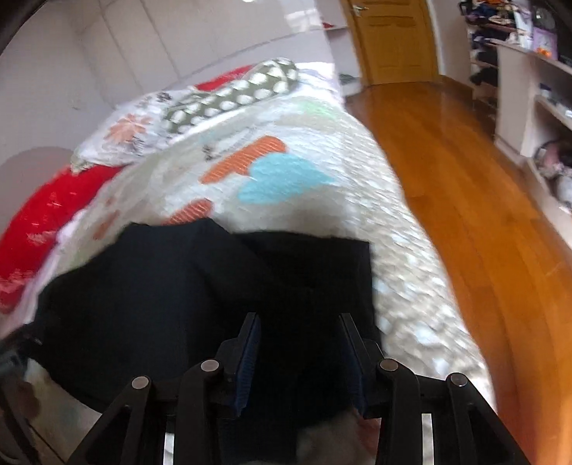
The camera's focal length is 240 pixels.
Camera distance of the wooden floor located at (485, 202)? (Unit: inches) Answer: About 28.6 in from the camera.
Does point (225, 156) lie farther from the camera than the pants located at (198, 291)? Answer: yes
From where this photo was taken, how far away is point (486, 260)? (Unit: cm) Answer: I'd say 57.6 cm.
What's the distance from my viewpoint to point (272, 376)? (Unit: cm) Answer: It's about 10.4 cm away.
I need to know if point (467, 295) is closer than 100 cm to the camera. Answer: yes
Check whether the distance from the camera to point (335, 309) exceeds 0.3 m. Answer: no
